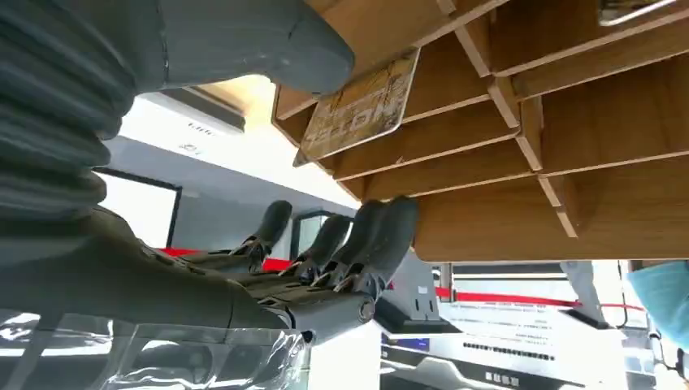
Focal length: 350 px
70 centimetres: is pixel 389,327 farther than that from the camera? Yes.
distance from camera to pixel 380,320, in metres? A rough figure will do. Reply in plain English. Pixel 380,320 is at a depth of 1.38 metres.
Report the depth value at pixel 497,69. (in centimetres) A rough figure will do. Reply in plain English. From the viewpoint of this photo, pixel 497,69 is 12 centimetres away.
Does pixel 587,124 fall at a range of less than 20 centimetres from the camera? Yes.
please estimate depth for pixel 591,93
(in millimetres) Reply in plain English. In camera coordinates, pixel 591,93 has a depth of 143 millimetres.
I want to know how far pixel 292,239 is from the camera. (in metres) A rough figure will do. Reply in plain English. Seen from the camera, pixel 292,239 lies at a depth of 4.04 metres.
